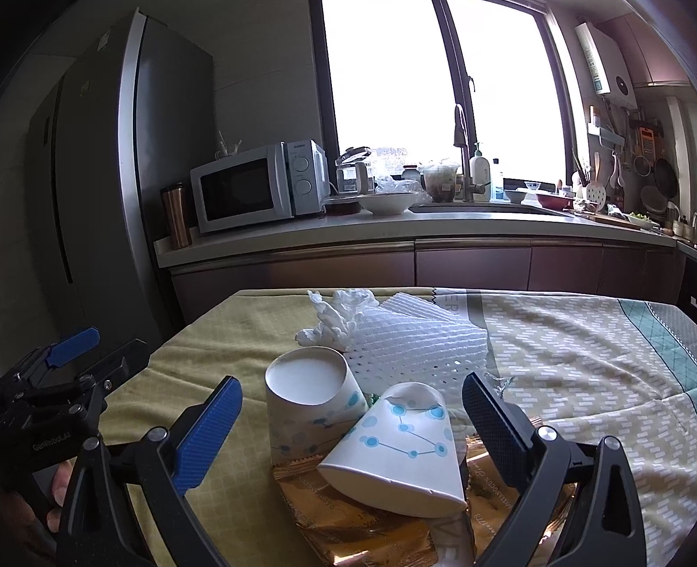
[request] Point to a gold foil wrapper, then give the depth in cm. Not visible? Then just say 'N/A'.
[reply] <349, 527>, 11 centimeters
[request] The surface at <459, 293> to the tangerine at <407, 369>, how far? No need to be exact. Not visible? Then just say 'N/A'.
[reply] N/A
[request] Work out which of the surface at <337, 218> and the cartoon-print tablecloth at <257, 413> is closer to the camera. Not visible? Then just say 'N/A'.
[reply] N/A
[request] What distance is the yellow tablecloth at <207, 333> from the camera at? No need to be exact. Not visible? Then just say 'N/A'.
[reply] It's about 37 centimeters away.
